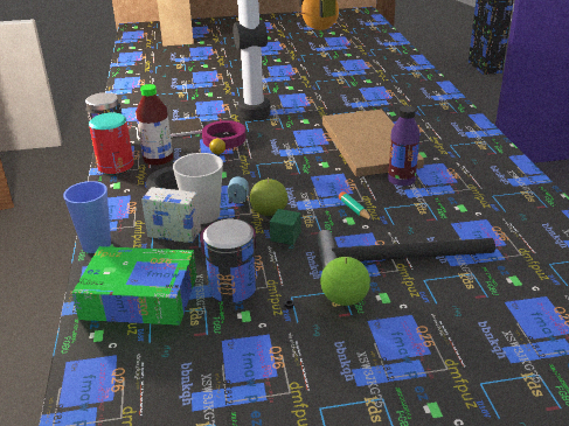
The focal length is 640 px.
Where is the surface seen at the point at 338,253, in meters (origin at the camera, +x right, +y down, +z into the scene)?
(0.087, 0.066, 1.045)

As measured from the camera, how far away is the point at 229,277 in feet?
3.126

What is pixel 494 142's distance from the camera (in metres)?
1.400

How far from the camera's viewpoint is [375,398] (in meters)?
0.828

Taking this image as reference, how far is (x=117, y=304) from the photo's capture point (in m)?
0.938

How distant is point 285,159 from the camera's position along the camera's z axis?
1361 millimetres

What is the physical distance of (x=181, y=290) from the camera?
949 millimetres

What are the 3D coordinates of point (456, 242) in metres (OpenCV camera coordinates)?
(0.283, 0.048, 1.058)

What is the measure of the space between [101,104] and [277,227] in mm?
502

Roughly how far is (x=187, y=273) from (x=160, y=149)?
1.430ft

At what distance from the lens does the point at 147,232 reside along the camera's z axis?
44.48 inches

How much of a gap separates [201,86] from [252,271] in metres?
0.865

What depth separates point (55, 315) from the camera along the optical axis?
198.4 cm

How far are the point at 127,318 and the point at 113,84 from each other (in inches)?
37.83

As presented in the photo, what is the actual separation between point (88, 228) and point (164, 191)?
138 mm

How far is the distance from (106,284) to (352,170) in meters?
0.570

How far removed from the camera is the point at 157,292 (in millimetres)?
930

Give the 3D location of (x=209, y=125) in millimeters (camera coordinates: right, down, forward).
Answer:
(-170, -199, 1453)
